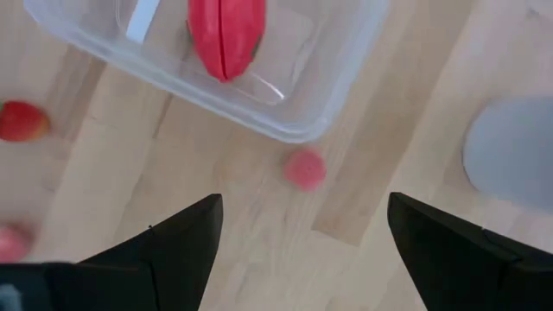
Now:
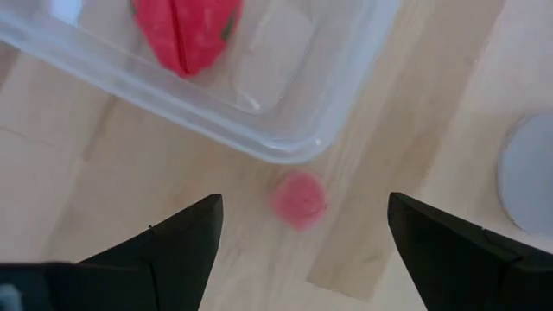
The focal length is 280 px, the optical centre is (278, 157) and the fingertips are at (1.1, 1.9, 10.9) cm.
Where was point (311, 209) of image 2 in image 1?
[314, 175]
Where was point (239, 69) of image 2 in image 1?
[261, 71]
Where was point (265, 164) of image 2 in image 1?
[280, 144]
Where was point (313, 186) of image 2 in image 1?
[316, 159]
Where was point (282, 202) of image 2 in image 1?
[292, 171]
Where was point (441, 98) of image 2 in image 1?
[419, 88]
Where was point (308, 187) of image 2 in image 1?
[312, 160]
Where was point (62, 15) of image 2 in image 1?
[134, 37]
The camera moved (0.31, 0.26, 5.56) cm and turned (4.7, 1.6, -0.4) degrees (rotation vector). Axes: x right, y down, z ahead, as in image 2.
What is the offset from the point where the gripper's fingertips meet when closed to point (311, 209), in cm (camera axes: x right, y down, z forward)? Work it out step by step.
In image 1: (314, 175)
Lens distortion: small
Without the rotation = (314, 175) rotated by (-4.7, -1.6, 0.4) degrees = (306, 198)
Parallax in y = 198 - 209 = -11 px
Pixels from centre = 198 - 157 = 41 px
Depth = (focal length * move down - pixels from centre * move ahead) / parallax = (280 * 0.26 - 41 * 5.56) / (-11) = (72.8 - 227.96) / (-11) = -155.16 / (-11) = 14.1 cm
Right of the camera = (x - centre x) * depth / focal length = (311 - 278) * 14.1 / 280 = 1.7 cm
Down from the camera = (y - centre y) * depth / focal length = (209 - 157) * 14.1 / 280 = 2.6 cm
From the fingertips = (right, down, depth) - fingertips = (1.7, 2.6, 14.1) - (1.1, 1.9, 10.9) = (0.6, 0.7, 3.2) cm
Between the fingers? no
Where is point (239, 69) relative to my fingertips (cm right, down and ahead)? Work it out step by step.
In image 1: (261, 71)
Lens distortion: small
Without the rotation = (261, 71) rotated by (-4.7, -1.6, 0.4) degrees = (254, 95)
Parallax in y = 95 - 69 = 26 px
Pixels from centre = 95 - 157 = -62 px
Depth = (focal length * move down - pixels from centre * move ahead) / parallax = (280 * 0.26 - (-62) * 5.56) / 26 = (72.8 - (-344.72)) / 26 = 417.52 / 26 = 16.1 cm
Right of the camera = (x - centre x) * depth / focal length = (239 - 278) * 16.1 / 280 = -2.2 cm
Down from the camera = (y - centre y) * depth / focal length = (69 - 157) * 16.1 / 280 = -5.1 cm
From the fingertips = (right, down, depth) - fingertips = (-2.2, -5.1, 16.1) - (1.1, 1.9, 10.9) = (-3.3, -7.0, 5.2) cm
Between the fingers? no
